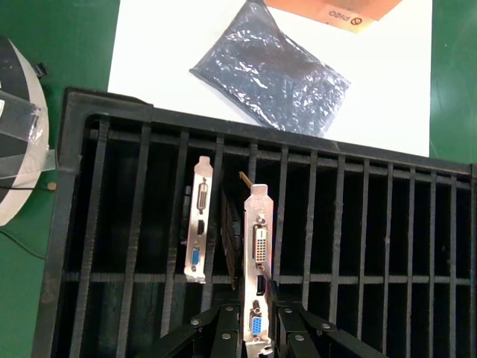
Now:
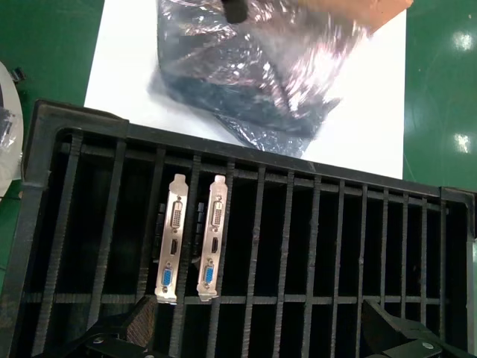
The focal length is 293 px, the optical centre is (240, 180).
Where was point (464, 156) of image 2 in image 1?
out of view
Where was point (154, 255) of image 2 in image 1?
[182, 236]
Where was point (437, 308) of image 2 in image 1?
[468, 288]
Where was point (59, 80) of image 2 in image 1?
[79, 73]
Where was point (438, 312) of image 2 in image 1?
[469, 292]
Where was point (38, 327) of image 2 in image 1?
[78, 303]
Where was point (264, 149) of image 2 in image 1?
[285, 131]
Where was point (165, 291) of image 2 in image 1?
[193, 270]
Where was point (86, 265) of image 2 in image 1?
[116, 247]
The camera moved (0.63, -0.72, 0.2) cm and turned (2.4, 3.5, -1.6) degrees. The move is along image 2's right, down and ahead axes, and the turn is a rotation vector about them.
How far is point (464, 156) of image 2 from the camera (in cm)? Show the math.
Same point in image 1: out of view, so can't triangulate
Depth ≈ 182.4 cm
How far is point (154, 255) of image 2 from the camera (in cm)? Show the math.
Same point in image 1: (182, 236)
Lens distortion: small
Corrected for the turn = (182, 236) rotated by (-2.4, -3.5, 1.6) degrees = (161, 248)
Shift in x = 161 - 154 = 7 px, too small to triangulate
Depth ≈ 29.0 cm
